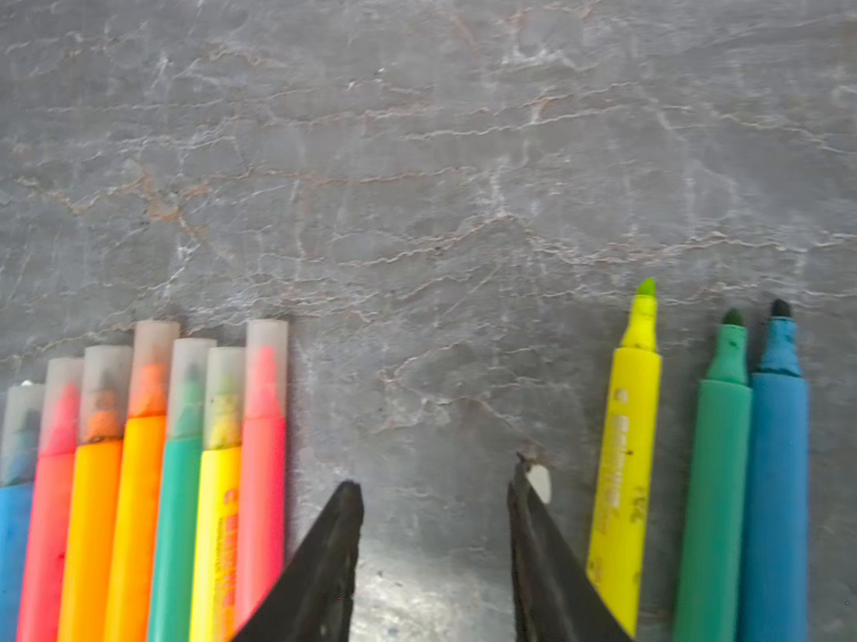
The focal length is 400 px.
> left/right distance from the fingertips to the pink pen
left 5.8 centimetres
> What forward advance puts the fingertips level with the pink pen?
3.3 centimetres
